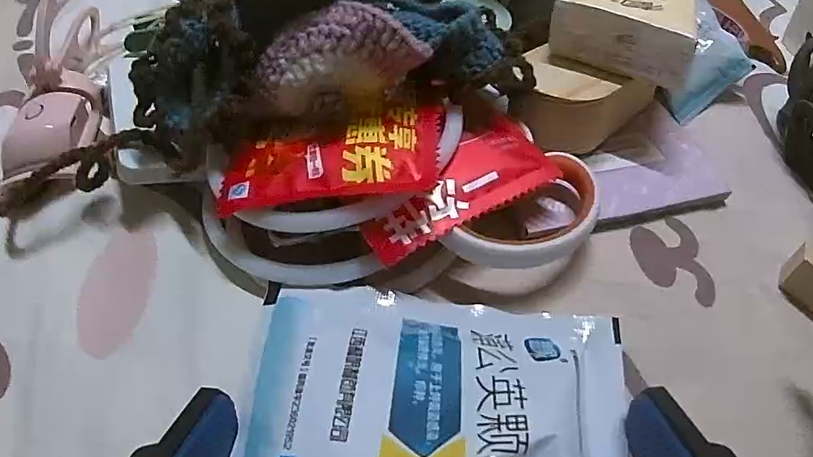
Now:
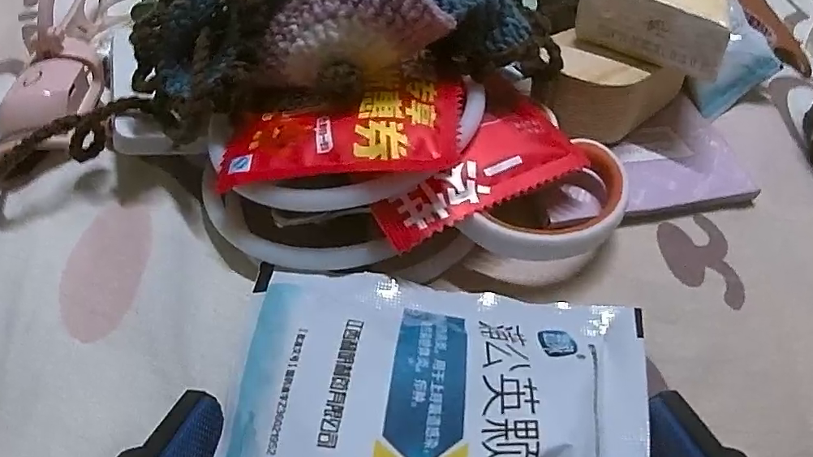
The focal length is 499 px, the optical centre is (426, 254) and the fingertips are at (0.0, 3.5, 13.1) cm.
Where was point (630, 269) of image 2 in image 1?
[604, 273]
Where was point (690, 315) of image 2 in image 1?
[662, 313]
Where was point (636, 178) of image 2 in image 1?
[609, 187]
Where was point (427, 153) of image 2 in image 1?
[409, 175]
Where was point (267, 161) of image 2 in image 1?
[263, 188]
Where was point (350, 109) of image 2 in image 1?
[337, 135]
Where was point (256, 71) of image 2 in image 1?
[249, 103]
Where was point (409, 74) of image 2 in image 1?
[391, 99]
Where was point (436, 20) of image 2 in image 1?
[414, 50]
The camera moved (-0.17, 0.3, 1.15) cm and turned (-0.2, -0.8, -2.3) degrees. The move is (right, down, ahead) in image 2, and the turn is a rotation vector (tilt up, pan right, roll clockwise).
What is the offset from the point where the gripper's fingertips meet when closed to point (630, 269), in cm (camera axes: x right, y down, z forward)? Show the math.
Same point in image 1: (604, 273)
Lens distortion: too large to triangulate
Depth by eye ≈ 13.6 cm
Right of the camera ≈ 5.9 cm
Down from the camera ≈ 0.4 cm
Offset = (right, down, depth) - fingertips = (5.9, 0.4, 13.6) - (0.0, 3.5, 13.1) = (5.9, -3.1, 0.5) cm
If I closed now, would that point be between the fingertips? no
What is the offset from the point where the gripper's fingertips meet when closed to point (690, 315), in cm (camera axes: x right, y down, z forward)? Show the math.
Same point in image 1: (662, 313)
Lens distortion: too large to triangulate
Depth by eye ≈ 12.9 cm
Right of the camera ≈ 7.6 cm
Down from the camera ≈ 1.8 cm
Offset = (right, down, depth) - fingertips = (7.6, 1.8, 12.9) - (0.0, 3.5, 13.1) = (7.6, -1.7, -0.2) cm
If I closed now, would that point be between the fingertips? no
